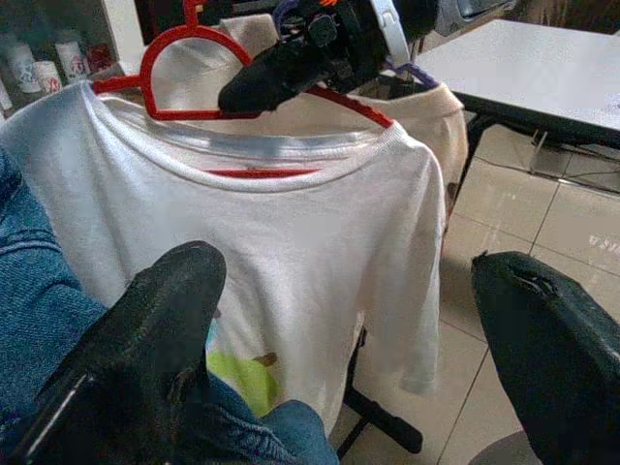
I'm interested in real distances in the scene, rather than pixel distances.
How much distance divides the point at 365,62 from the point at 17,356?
212 millimetres

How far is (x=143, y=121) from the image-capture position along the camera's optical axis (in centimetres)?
28.5

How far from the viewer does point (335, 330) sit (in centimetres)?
43.4

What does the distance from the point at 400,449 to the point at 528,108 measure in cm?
72.0

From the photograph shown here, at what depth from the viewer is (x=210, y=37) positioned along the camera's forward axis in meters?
0.248

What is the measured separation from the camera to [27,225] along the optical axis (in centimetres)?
12.5

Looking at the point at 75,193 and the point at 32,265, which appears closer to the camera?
the point at 32,265

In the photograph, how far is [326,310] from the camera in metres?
0.414

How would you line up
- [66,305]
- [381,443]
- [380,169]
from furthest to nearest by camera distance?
[381,443], [380,169], [66,305]

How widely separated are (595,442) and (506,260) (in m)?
0.040

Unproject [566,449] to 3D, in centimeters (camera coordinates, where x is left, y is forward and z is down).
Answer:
(-4.3, 6.7, 3.7)

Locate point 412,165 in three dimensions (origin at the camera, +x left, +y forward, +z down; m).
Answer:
(-0.079, 0.312, -0.053)

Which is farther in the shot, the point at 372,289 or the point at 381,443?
the point at 381,443

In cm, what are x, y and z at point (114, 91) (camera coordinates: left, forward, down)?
(13.8, 27.4, -9.9)

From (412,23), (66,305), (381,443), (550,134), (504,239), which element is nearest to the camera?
(66,305)

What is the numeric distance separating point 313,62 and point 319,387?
374 millimetres

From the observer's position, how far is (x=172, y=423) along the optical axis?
0.237 ft

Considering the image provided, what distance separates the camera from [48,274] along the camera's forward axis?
0.117m

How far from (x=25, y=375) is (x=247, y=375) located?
35.5 centimetres

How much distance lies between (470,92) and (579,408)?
1.920 ft

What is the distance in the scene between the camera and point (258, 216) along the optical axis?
1.074 feet

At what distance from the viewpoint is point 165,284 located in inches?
3.02

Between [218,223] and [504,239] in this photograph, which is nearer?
[218,223]
